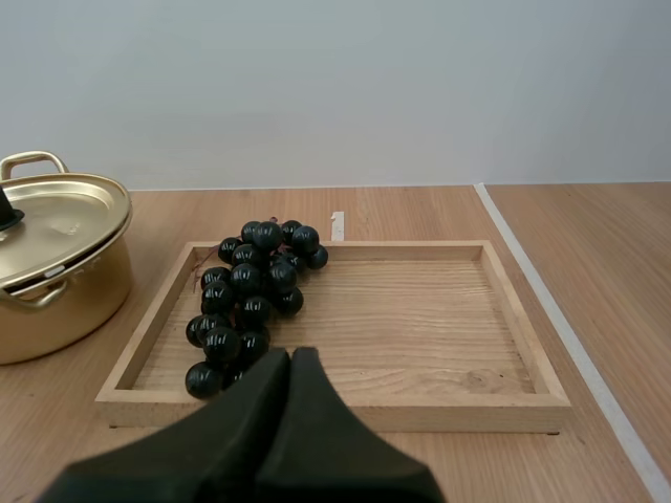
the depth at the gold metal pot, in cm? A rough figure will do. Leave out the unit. 25
